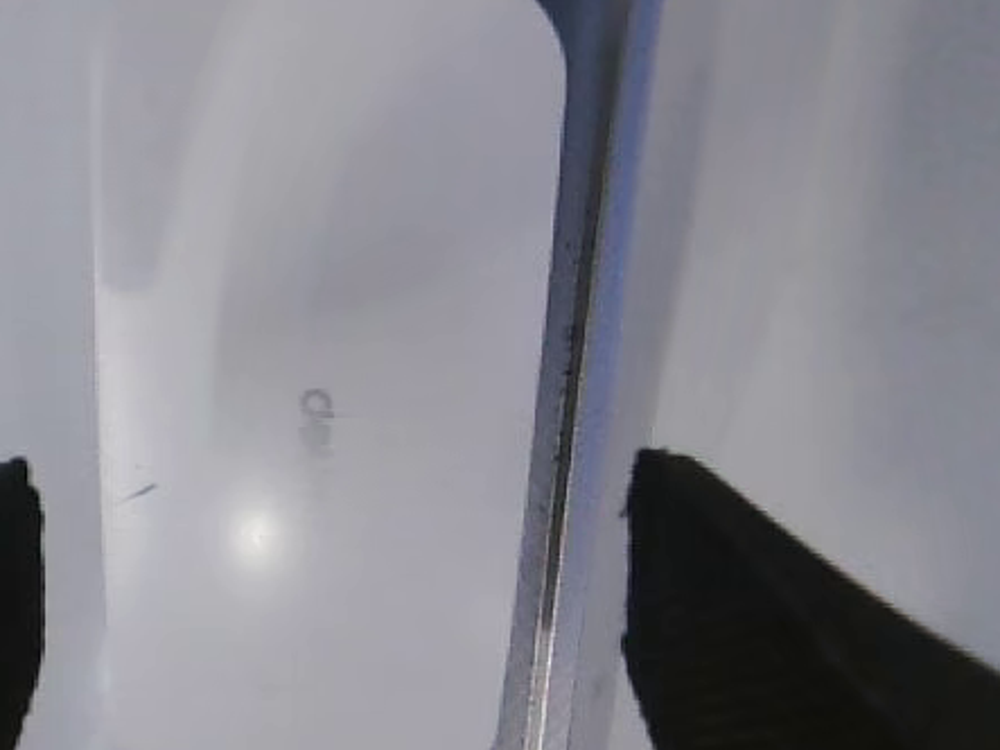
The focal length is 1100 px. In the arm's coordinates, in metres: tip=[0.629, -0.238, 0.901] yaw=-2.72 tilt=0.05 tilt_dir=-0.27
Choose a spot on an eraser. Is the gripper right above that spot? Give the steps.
Eraser: at (323, 247)
Where the gripper would land: (334, 369)
Offset right in the picture ~ -0.002 m
Offset up in the picture ~ 0.018 m
Picture right, in the arm's axes = (cos(yaw), sin(yaw)) = (cos(-2.72), sin(-2.72)) = (-0.912, -0.409)
Picture up, in the arm's axes = (-sin(yaw), cos(yaw)) = (0.409, -0.912)
Move = offset right * picture right + offset up * picture up = -0.002 * (-0.912, -0.409) + 0.018 * (0.409, -0.912) = (0.009, -0.016) m
Goal = tip + move = (0.629, -0.238) + (0.009, -0.016) = (0.638, -0.254) m
Length of the move = sqrt(0.009**2 + (-0.016)**2) = 0.018 m
Lined up (within 0.02 m)? 0.018 < 0.02, so yes
